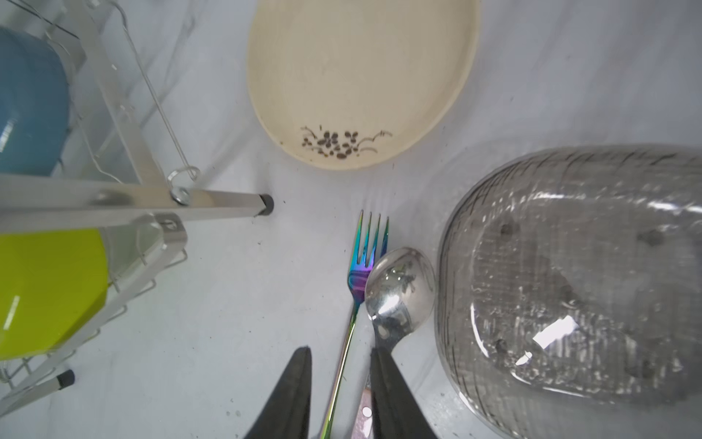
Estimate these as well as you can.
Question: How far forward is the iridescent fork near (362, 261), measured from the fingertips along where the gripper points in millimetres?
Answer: 83

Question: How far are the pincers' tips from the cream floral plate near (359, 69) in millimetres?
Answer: 173

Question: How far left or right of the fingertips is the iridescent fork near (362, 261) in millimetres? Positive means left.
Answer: -12

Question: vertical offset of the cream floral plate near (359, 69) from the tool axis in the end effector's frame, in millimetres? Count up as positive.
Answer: 99

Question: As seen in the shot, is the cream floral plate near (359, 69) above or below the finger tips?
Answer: above

